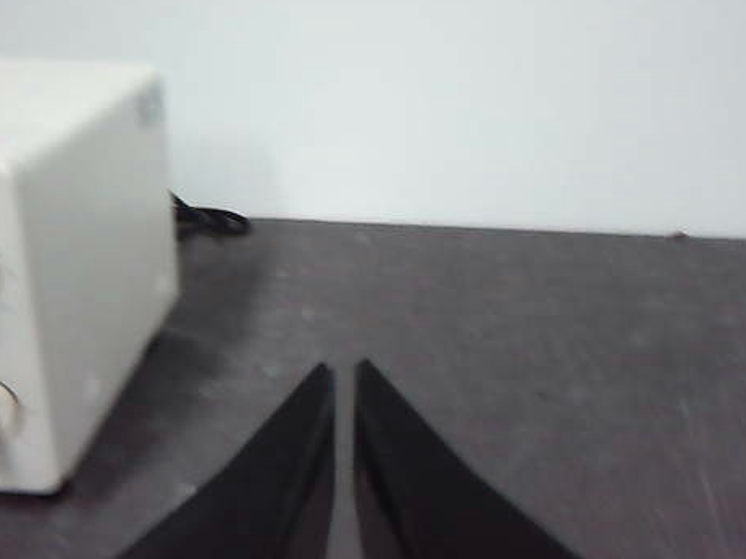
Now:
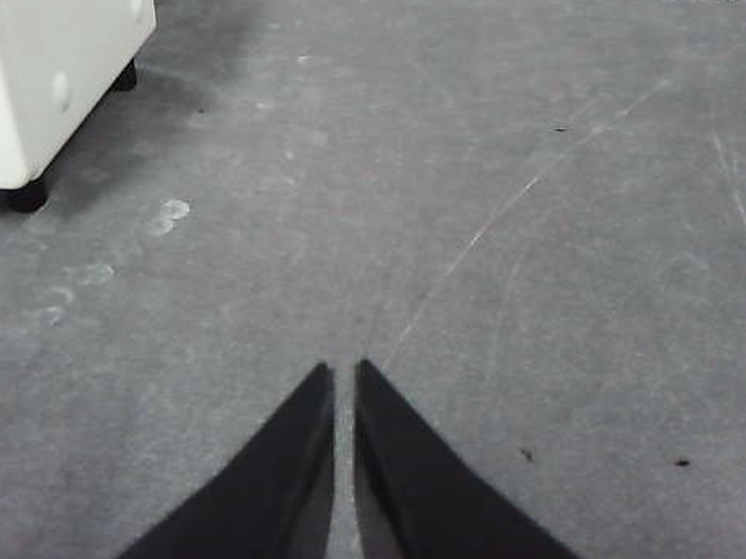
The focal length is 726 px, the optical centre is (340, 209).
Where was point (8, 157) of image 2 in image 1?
[44, 466]
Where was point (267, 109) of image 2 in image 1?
[274, 374]
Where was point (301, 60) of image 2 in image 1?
[305, 315]
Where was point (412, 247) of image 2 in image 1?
hidden
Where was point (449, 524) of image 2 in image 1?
on the gripper
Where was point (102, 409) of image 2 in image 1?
out of view
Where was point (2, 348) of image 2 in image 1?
out of view
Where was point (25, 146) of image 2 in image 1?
[58, 454]
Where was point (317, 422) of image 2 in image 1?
on the gripper
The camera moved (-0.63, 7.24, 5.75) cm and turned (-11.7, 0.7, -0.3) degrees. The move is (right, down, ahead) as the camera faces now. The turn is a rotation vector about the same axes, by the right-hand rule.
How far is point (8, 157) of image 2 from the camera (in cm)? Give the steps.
Same point in image 1: (44, 466)
Lens distortion: small
With the camera's turn undone = (44, 466) rotated by (11.7, -0.7, 0.3) degrees = (47, 308)
Disparity in y = 308 - 157 = 151 px
Pixels from centre = 308 - 209 = 99 px
Depth = (focal length * move down - pixels from centre * move ahead) / disparity = (726 * 7.24 - 99 * 5.75) / 151 = (5256.24 - 569.25) / 151 = 4686.99 / 151 = 31.0 cm
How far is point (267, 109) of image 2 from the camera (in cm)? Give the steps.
Same point in image 1: (274, 374)
Lens distortion: small
With the camera's turn undone = (274, 374) rotated by (11.7, -0.7, 0.3) degrees = (266, 223)
Disparity in y = 223 - 109 = 114 px
Pixels from centre = 223 - 209 = 14 px
Depth = (focal length * move down - pixels from centre * move ahead) / disparity = (726 * 7.24 - 14 * 5.75) / 114 = (5256.24 - 80.5) / 114 = 5175.74 / 114 = 45.4 cm
